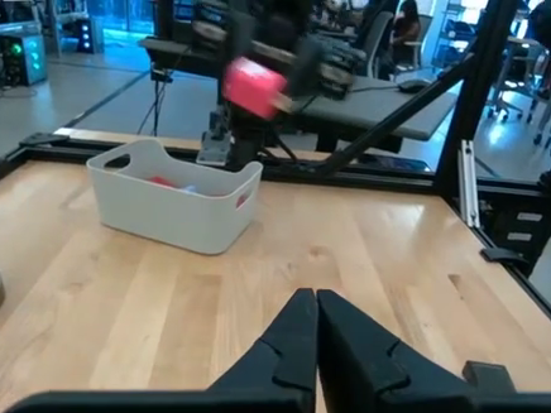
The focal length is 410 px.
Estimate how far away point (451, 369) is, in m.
0.383
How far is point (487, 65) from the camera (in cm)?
64.0
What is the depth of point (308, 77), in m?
0.423
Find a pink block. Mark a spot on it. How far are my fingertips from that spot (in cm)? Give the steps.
Where the fingertips would meet: pixel (313, 303), depth ≈ 11.0 cm
Pink block: pixel (253, 82), depth ≈ 37.3 cm
Ahead = object depth - fingertip depth = 37.3 - 11.0 = 26.3 cm
Right of the fingertips ≈ -3.0 cm
Down from the fingertips ≈ -15.5 cm
Total distance = sqrt(ahead^2 + right^2 + down^2) = sqrt(26.3^2 + (-3.0)^2 + (-15.5)^2) = 30.7 cm
